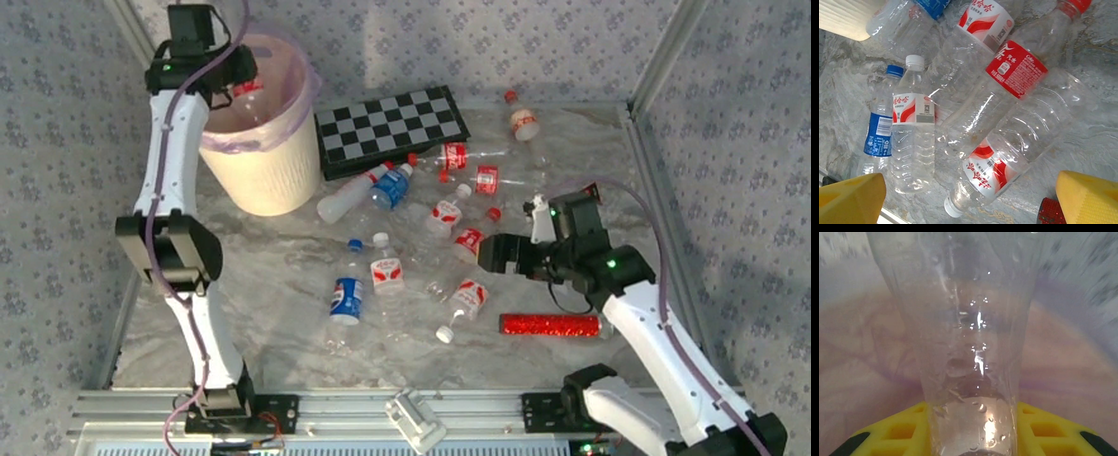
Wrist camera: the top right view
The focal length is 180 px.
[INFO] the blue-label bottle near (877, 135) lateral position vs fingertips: Left by 16.6 centimetres
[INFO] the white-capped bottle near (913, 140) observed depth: 29.1 centimetres
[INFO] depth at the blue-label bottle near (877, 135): 32.9 centimetres
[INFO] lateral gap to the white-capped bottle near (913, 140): Left by 9.0 centimetres
